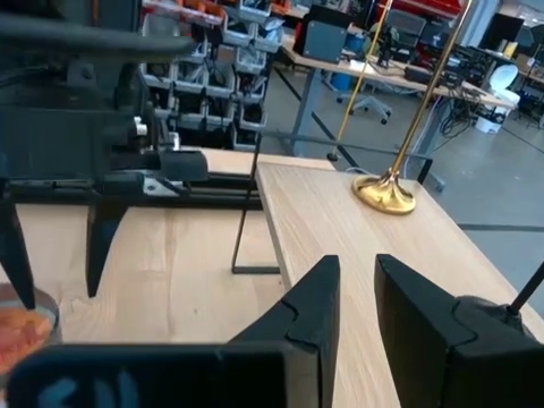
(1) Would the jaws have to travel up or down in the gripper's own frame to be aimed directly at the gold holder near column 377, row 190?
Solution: down
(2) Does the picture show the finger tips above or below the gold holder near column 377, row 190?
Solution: below
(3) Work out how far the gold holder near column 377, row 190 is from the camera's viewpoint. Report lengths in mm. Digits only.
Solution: 366
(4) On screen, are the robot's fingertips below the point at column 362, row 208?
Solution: yes
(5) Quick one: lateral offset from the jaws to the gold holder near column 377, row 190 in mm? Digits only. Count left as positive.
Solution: -47
